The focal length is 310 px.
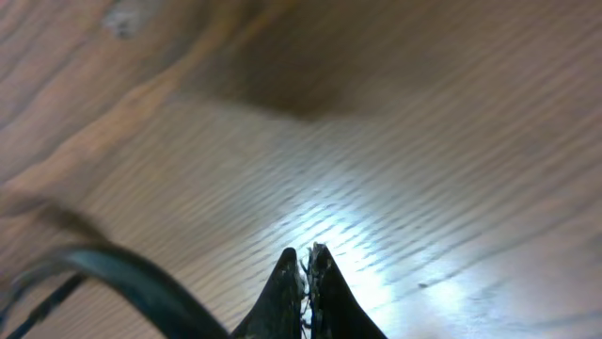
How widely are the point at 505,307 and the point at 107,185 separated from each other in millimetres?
241

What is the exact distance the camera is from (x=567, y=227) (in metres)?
0.160

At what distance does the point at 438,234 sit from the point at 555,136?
0.074 m

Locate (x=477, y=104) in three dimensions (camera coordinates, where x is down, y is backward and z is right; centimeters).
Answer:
(-3.1, -14.8, 8.7)

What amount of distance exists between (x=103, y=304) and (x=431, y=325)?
0.680ft

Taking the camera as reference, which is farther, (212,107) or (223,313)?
(223,313)

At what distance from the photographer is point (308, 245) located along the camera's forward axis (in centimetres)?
17.4

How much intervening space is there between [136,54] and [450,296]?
21.7 centimetres

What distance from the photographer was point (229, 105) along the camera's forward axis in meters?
0.158

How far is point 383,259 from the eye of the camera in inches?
6.80

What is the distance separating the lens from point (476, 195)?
0.159m

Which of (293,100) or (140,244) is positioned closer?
(293,100)

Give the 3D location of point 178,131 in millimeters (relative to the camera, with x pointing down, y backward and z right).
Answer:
(-20, -164, -64)

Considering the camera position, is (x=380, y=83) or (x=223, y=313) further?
(x=223, y=313)

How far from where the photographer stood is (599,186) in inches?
6.03

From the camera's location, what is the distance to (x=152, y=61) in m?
0.155

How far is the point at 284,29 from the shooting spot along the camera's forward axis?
14.6 cm

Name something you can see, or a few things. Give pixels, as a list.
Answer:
- blurred black cable (132, 273)
